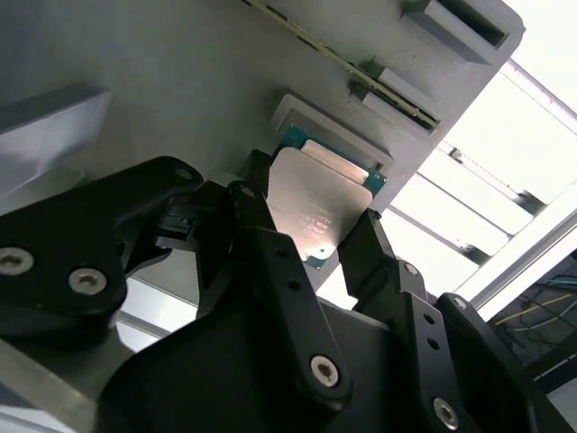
Please report the distance between the lens and the surface at (493, 181).
about 185 mm
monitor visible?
no
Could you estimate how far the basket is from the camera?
not in the image
